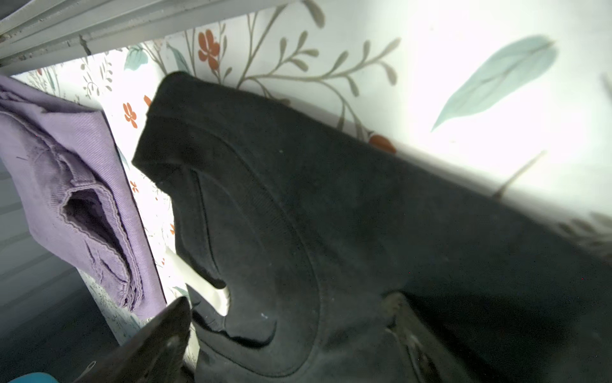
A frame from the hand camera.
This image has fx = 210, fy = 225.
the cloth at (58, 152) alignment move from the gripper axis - left by 21 cm, up by 3 cm
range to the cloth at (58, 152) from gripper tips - 25 cm
